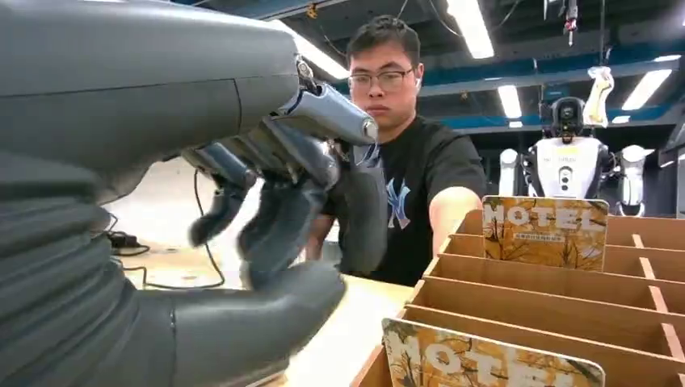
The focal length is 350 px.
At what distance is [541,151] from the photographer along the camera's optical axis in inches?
73.62

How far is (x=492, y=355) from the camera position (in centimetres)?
9.1

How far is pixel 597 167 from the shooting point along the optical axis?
69.00 inches

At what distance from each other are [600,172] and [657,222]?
194.1 centimetres

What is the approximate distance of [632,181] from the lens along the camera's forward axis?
1.704 m

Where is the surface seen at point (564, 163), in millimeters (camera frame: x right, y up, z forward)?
(1132, 168, 1797)

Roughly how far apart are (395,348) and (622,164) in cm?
214.0

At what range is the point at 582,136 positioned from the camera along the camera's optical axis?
73.75 inches

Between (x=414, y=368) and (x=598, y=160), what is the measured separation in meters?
2.093

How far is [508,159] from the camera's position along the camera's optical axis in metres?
1.985

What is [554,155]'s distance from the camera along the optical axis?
182.7 centimetres

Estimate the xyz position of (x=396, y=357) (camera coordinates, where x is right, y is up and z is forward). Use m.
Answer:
(0.015, -0.051, 0.109)

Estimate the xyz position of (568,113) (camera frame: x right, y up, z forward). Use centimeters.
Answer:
(121.7, 45.4, 189.3)

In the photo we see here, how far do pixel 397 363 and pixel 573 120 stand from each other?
2187 millimetres

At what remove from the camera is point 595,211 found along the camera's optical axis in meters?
0.161

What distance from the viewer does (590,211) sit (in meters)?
0.162
